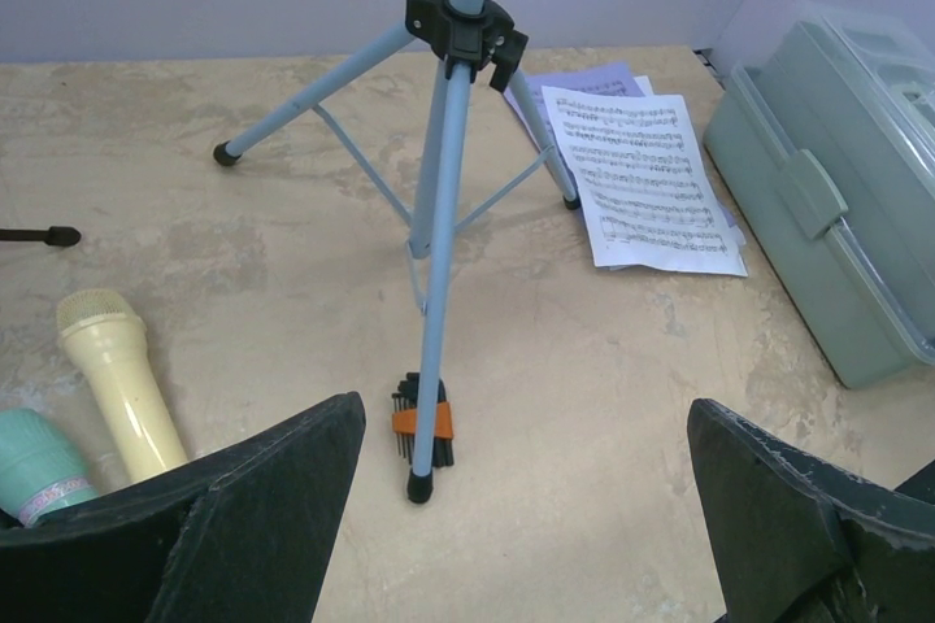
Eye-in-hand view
**If this image had been mistakenly mirrored left-to-right, on which side of the mint-green microphone at (42, 486) would the light-blue tripod at (466, 29) appear, right or left? Format: JSON**
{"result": "left"}

**Suppose the camera faces due south. Is the mint-green microphone at (42, 486) on the west or east side of the light-blue tripod at (466, 29)? Format: JSON**
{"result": "east"}

